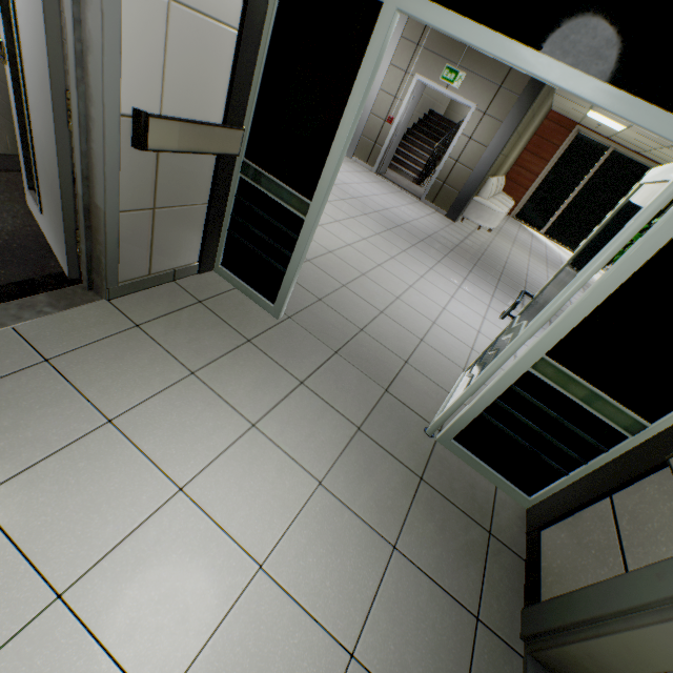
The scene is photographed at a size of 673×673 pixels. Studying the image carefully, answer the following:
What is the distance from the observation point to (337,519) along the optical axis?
1.75m

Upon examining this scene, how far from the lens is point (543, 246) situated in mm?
10789

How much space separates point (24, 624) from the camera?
1096 millimetres

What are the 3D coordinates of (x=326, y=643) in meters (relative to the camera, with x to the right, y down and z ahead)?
(-0.04, 1.24, 1.36)

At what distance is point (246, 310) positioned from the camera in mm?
2684

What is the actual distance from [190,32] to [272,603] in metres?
2.65

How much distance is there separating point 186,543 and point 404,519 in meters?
1.13

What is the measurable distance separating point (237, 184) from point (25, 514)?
2181mm

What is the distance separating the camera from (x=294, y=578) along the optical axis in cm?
148

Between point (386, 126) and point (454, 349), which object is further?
point (386, 126)

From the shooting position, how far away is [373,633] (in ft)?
4.76

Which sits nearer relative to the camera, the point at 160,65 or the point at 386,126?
the point at 160,65

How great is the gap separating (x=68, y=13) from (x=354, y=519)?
262 cm

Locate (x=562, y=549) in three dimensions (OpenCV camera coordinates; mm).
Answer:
(1242, 1172, 1853)

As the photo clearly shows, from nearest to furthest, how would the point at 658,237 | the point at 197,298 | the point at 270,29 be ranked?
the point at 658,237, the point at 270,29, the point at 197,298

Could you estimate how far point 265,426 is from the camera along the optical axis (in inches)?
78.1

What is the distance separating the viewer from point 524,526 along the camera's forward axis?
2201mm

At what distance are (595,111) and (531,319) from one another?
9961 millimetres

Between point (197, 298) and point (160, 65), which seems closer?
point (160, 65)

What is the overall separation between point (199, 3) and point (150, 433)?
2.10 meters

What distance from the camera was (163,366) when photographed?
201 centimetres

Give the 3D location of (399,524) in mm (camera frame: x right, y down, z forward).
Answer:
(347, 1041, 1866)

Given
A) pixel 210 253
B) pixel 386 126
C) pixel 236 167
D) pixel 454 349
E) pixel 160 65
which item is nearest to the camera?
pixel 160 65
